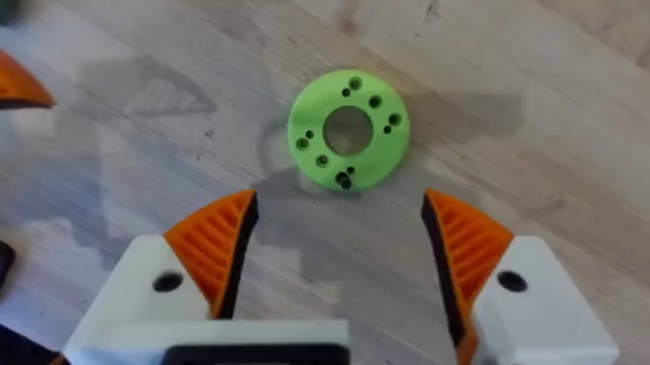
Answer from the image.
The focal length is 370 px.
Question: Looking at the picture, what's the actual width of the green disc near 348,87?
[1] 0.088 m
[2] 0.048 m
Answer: 1

